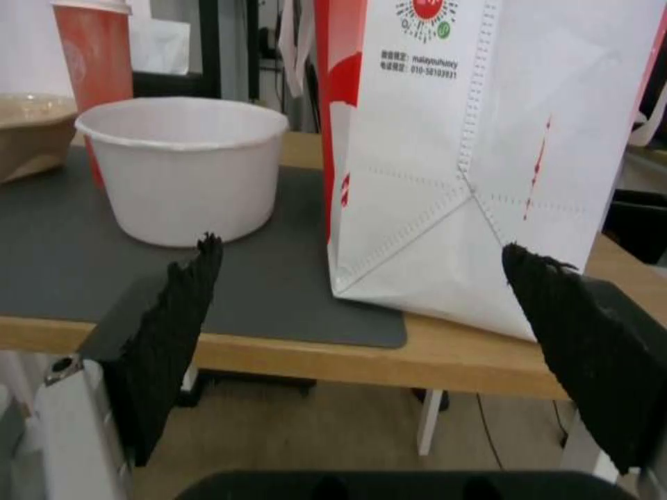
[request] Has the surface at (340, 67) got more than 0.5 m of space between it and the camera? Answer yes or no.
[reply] no
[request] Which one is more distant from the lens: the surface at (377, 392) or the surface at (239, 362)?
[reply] The surface at (377, 392) is further.
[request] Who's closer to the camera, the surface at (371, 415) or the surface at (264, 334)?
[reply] The surface at (264, 334) is the nearer one.
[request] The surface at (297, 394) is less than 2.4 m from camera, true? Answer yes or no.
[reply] yes
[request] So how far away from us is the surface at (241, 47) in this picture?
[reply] Somewhere near 1.40 m.
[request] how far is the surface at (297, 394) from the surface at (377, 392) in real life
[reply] About 0.32 m apart.
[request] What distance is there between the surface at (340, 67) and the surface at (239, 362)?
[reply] I'd say 0.20 m.
